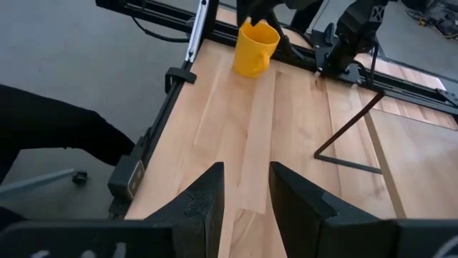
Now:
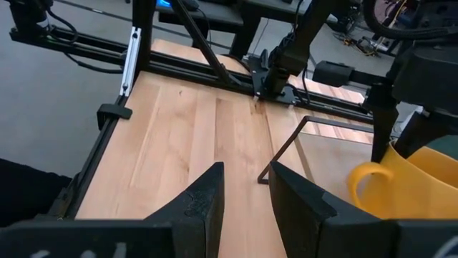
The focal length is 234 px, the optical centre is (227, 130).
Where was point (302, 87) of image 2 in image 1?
[369, 67]
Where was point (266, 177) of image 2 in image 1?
[323, 154]
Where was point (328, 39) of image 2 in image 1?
[399, 17]
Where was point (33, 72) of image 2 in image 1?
[101, 41]
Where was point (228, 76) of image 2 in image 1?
[291, 49]
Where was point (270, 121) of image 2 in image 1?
[330, 99]
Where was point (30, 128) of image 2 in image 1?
[97, 91]
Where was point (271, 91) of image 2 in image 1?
[335, 68]
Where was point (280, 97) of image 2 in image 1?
[343, 75]
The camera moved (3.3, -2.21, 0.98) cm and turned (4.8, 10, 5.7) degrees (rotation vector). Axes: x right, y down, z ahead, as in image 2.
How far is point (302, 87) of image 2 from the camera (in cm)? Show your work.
Same point in image 1: (369, 67)
Lens distortion: small
With the camera's turn undone = (369, 67) rotated by (-4.8, -10, -5.7) degrees = (311, 81)
Disparity in x = 311 − 302 = 9 px, too small to triangulate
Depth ≈ 76.0 cm
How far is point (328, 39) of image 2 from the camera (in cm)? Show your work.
Same point in image 1: (399, 17)
Lens distortion: small
With the camera's turn undone = (399, 17) rotated by (-4.8, -10, -5.7) degrees = (329, 37)
Disparity in y = 37 − 39 = -2 px, too small to triangulate
Depth ≈ 405.2 cm
